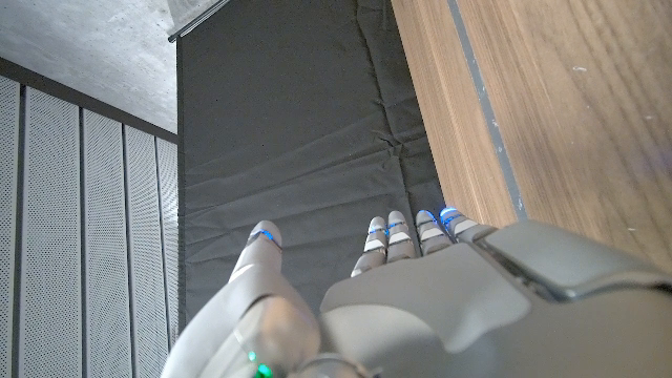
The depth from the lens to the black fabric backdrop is 722mm.
